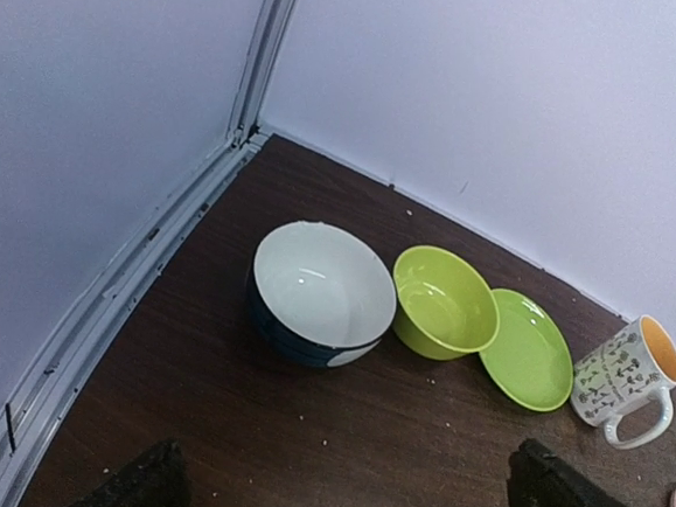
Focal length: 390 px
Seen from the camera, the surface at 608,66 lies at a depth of 35.9 cm.
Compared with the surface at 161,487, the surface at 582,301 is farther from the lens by 44.5 cm.
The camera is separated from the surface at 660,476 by 34.6 cm.
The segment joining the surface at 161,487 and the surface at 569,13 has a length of 52.1 cm.
